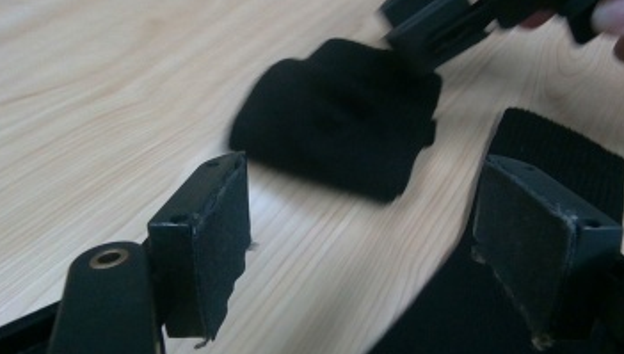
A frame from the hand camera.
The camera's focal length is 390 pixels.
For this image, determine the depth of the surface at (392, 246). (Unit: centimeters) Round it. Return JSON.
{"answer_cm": 18}
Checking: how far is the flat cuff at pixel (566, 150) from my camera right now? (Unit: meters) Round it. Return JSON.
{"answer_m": 0.20}
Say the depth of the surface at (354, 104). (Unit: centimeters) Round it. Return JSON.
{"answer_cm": 20}
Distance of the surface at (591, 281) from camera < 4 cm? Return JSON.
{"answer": false}
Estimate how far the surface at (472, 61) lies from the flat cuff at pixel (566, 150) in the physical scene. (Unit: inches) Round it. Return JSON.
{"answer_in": 3}
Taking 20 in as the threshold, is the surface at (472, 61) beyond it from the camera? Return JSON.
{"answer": false}
